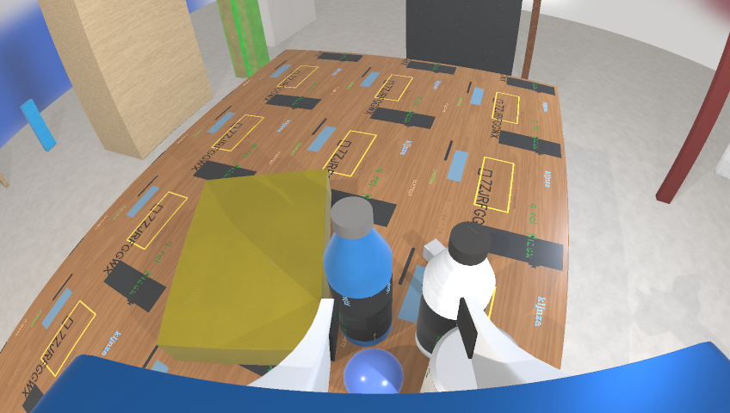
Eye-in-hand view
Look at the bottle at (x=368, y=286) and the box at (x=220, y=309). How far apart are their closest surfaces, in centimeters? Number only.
1.3

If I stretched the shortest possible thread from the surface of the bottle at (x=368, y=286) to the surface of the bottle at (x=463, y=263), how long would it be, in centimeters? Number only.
2.7

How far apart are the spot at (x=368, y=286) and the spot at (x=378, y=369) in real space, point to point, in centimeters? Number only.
8.3

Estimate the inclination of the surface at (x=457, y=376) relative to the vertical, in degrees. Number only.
90

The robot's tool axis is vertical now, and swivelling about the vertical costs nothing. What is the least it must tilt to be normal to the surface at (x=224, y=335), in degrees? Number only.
0

